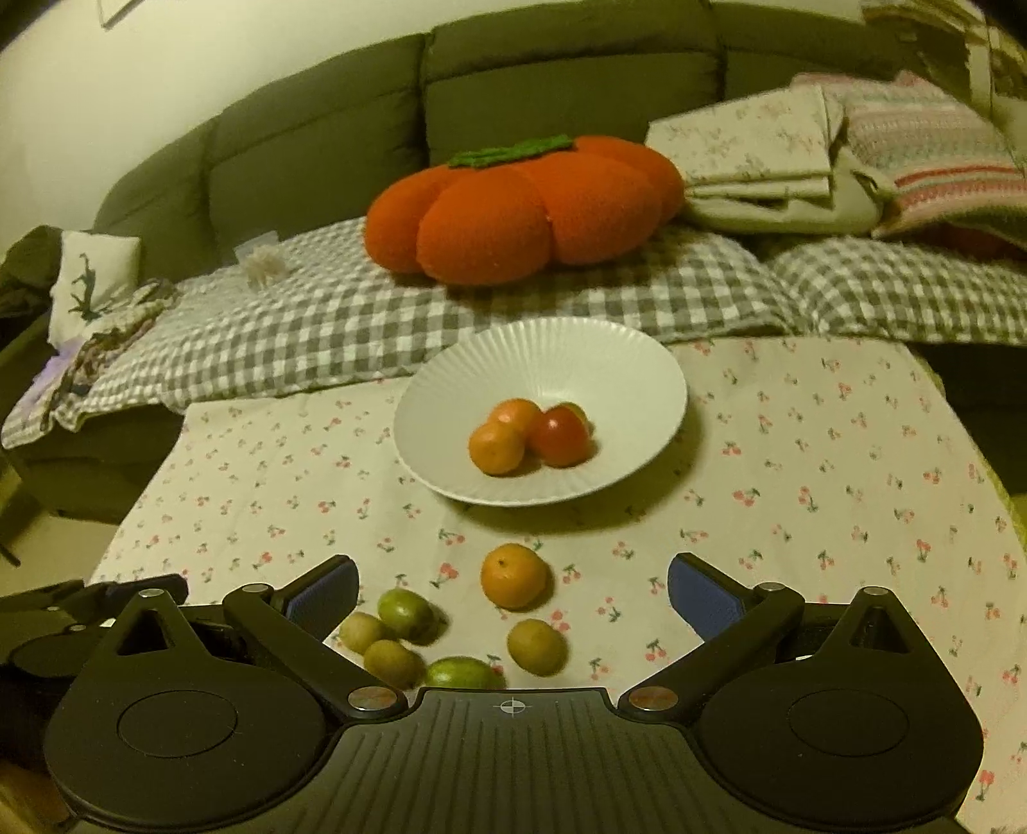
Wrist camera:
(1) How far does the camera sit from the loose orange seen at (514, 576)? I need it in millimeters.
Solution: 249
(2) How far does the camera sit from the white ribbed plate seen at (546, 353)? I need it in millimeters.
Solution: 402
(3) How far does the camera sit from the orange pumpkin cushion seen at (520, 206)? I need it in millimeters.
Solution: 388
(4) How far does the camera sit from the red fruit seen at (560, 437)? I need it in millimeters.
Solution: 302
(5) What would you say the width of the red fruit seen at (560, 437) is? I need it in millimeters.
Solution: 41
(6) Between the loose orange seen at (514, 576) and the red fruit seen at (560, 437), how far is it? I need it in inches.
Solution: 3.8
